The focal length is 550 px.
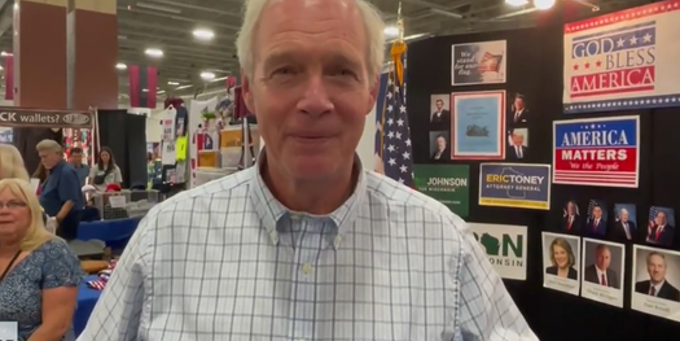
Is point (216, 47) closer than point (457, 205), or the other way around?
point (457, 205)

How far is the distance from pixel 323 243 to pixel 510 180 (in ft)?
6.70

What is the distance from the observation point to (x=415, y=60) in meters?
3.08

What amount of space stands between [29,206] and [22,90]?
4920 mm

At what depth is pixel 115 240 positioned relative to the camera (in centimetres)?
522

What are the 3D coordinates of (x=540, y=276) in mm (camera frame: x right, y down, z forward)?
(987, 523, 2747)

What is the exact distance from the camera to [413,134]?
10.4 feet

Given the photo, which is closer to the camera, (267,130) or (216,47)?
(267,130)

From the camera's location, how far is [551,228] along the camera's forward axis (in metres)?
2.67

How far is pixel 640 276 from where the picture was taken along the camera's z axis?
2310 mm

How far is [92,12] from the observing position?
7067 millimetres

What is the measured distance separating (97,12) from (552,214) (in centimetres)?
653

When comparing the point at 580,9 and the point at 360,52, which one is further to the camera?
the point at 580,9

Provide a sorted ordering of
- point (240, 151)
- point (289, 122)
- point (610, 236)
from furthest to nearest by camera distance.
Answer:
point (240, 151) → point (610, 236) → point (289, 122)

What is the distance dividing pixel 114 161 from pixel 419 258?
713 centimetres

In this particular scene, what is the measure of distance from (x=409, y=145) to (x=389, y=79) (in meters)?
0.42

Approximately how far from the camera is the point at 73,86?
7050mm

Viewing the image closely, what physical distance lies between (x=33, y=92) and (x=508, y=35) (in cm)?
604

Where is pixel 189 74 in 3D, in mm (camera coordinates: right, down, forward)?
(-5509, -3512, 20012)

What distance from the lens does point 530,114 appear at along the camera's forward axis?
2.72 m

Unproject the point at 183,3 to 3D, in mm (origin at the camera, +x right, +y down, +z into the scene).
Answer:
(-3055, -3255, 10629)

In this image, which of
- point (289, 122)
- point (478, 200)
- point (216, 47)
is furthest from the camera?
point (216, 47)

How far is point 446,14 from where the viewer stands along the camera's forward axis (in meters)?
11.0
